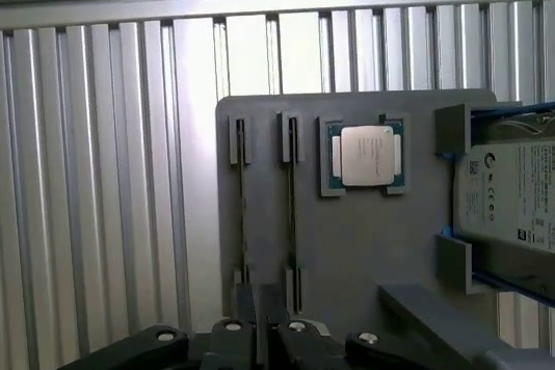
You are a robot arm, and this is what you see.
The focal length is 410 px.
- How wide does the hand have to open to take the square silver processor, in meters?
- Around 0.038 metres.
